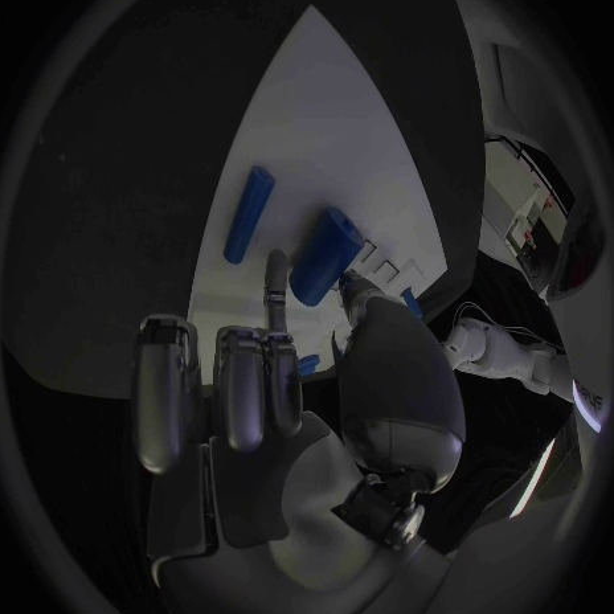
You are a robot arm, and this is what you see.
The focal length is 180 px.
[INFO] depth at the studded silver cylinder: Not in frame
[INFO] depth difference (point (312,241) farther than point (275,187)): 2.4 cm
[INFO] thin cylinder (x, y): (250,213)
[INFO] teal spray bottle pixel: Not found
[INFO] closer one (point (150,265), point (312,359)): Point (150,265)
